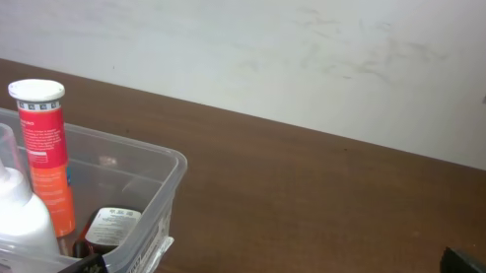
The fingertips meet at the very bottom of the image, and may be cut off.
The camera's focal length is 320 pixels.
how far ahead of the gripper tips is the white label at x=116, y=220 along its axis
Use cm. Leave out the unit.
14.6
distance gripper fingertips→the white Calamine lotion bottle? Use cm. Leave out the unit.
16.1
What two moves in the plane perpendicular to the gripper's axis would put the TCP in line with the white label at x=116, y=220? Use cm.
left: 12.1 / down: 8.9
